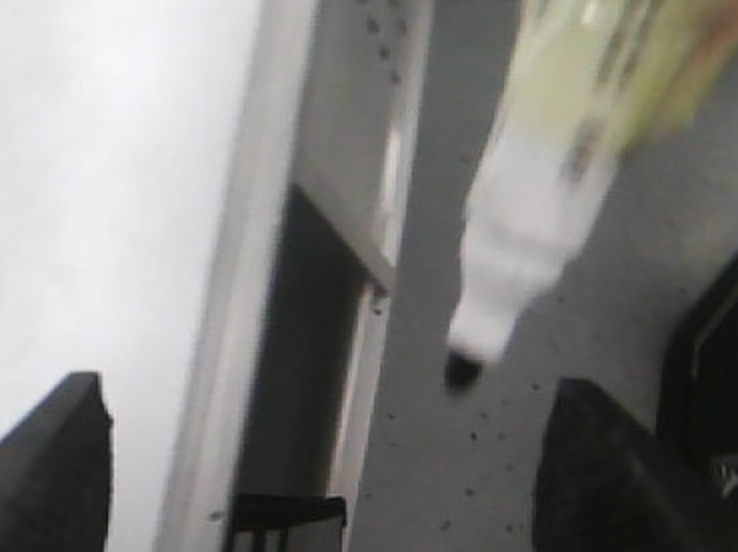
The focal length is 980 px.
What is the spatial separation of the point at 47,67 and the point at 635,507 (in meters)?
0.204

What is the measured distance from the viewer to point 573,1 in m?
0.108

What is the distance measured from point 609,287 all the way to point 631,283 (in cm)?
2.4

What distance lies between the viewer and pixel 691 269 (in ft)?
3.602

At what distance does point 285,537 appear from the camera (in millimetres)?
500

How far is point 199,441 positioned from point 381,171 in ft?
1.390

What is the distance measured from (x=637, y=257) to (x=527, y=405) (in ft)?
0.674

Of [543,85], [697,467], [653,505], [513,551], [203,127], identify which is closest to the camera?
[653,505]

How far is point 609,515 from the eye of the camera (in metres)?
0.097

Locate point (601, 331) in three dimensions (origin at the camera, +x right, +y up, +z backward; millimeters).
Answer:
(251, -58, -1097)

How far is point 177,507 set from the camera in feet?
0.892

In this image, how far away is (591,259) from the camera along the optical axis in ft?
3.666

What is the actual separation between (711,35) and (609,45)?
0.017 m

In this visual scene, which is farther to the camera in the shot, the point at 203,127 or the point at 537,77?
the point at 203,127

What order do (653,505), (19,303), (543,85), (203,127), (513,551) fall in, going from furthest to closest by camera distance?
(513,551), (203,127), (19,303), (543,85), (653,505)

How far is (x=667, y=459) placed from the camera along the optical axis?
0.324 feet

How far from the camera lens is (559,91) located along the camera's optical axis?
0.368 ft

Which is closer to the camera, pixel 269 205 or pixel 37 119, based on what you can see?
pixel 37 119

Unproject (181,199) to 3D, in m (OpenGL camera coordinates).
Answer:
(-0.053, 0.021, -0.274)

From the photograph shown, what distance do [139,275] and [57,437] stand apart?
17.5cm

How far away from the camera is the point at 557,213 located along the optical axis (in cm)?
11.6

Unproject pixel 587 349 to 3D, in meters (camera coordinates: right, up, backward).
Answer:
(0.235, -0.077, -1.095)

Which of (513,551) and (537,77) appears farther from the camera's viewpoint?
(513,551)
